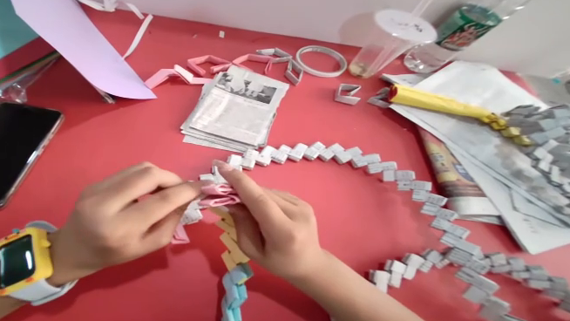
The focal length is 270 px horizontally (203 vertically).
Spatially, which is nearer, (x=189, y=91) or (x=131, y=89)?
(x=131, y=89)

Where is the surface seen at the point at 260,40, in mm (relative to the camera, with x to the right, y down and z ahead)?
(-47, -278, 496)

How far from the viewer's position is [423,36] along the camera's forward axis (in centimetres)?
44.2

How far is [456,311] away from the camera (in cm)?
34.0

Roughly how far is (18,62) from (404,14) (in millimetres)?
537

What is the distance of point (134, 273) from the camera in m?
0.230

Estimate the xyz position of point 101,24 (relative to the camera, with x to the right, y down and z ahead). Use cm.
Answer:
(-28.9, -28.8, 39.0)

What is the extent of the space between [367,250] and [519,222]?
21.9cm

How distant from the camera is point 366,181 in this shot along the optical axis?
403mm

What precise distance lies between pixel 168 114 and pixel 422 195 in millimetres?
349

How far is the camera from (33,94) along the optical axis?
0.277m

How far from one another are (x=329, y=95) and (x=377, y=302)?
1.198 ft

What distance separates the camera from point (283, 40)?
1.699 ft

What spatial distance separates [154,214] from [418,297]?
1.080 ft

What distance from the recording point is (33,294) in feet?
0.461

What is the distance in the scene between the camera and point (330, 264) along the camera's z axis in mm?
231

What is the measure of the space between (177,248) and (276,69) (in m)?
0.379

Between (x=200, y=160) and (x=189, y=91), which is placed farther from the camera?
(x=189, y=91)

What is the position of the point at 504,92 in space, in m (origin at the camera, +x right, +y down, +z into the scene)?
(0.370, -0.154, 0.593)

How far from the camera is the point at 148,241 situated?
0.539 feet
